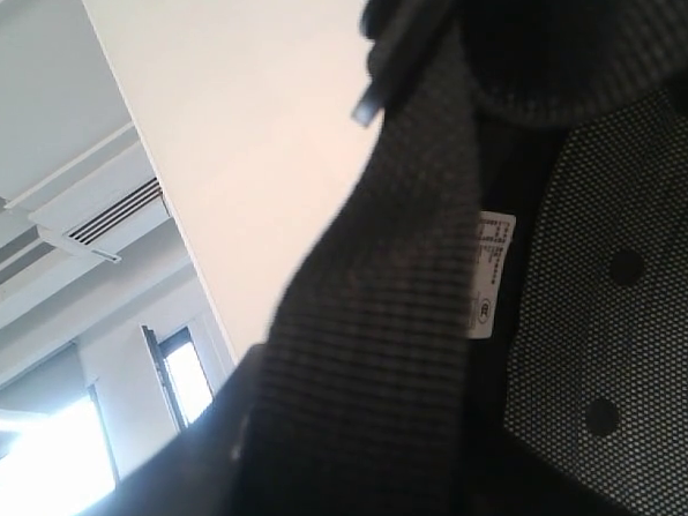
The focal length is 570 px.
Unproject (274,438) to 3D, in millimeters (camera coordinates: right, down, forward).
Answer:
(-9, 23, 74)

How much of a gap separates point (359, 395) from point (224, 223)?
1.111 m

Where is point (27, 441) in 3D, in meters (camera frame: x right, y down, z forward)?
(-2.595, 1.499, 4.746)

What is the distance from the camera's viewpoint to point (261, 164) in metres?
1.153

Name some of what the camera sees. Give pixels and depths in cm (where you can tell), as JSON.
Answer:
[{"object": "bright window", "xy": [188, 375]}, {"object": "ceiling vent", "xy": [113, 214], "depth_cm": 358.0}]

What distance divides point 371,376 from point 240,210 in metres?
1.100

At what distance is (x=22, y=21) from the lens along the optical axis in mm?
2177

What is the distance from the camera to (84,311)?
4460mm

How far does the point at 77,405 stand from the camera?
4.665m

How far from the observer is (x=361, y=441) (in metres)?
0.071

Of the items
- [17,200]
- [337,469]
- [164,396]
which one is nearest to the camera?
[337,469]

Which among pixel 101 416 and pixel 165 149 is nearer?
pixel 165 149

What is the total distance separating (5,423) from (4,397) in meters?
0.319

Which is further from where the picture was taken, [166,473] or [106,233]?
[106,233]

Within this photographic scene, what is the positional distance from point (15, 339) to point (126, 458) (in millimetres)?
1258

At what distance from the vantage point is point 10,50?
2.271 metres

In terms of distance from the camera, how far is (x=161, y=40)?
4.290 feet

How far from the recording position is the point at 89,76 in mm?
2600
